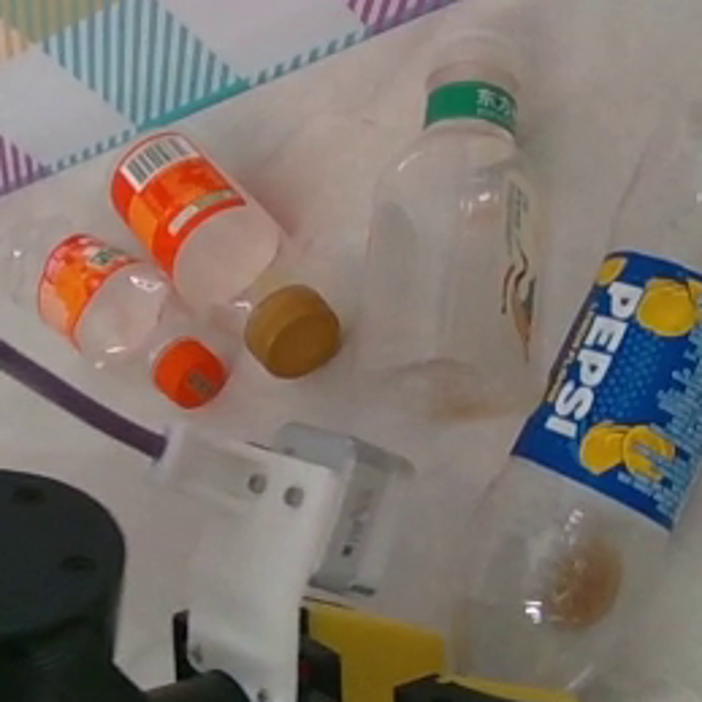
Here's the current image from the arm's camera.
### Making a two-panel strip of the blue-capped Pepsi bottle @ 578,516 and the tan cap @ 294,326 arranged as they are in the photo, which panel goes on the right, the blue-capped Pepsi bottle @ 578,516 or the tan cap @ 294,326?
The blue-capped Pepsi bottle

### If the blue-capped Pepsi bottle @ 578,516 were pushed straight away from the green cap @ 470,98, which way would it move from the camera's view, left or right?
Right

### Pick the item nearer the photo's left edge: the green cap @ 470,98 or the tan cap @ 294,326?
The tan cap

